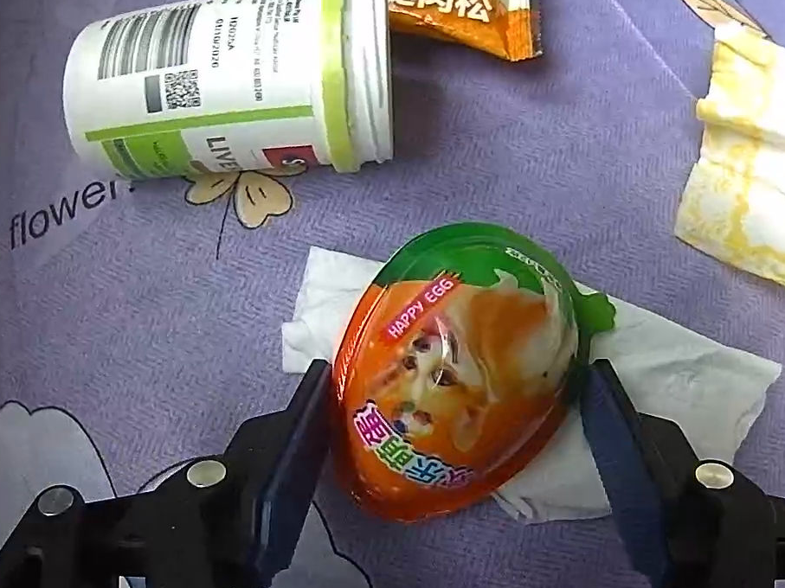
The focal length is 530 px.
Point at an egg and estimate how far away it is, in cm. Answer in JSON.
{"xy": [462, 371], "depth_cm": 9.4}
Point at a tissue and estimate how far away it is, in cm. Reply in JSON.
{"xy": [679, 397], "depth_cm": 12.2}
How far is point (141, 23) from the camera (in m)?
0.11
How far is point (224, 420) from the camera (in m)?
0.12
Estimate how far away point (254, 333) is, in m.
0.13
